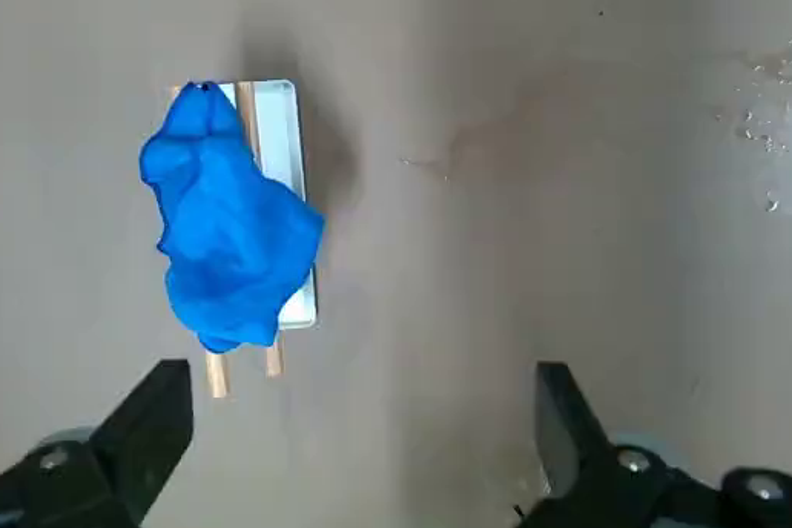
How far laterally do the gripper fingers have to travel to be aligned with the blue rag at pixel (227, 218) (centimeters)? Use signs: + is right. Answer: -11.4
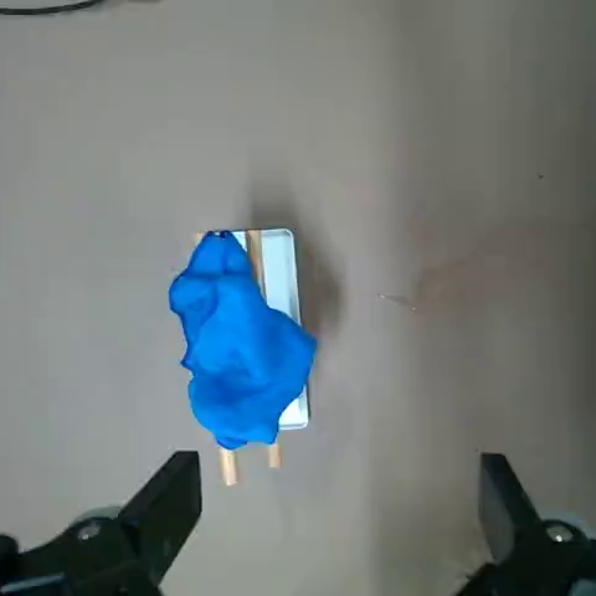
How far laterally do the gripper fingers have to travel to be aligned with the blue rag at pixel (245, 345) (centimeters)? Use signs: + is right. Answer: -10.2
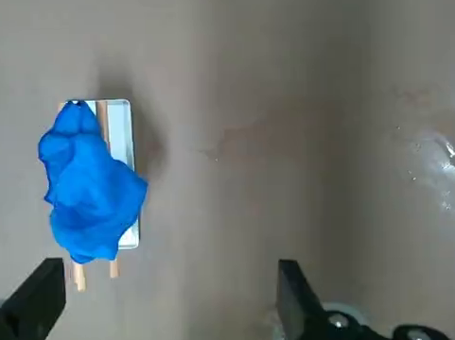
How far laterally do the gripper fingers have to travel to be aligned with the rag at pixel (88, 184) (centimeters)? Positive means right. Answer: -11.7
